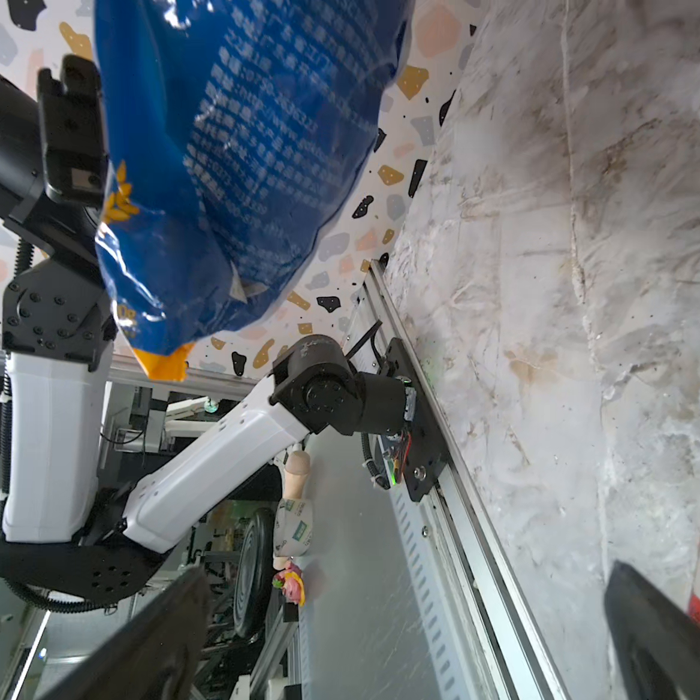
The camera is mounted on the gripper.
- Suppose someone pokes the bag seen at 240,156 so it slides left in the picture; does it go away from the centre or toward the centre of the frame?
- Away from the centre
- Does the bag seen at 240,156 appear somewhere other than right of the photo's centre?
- Yes
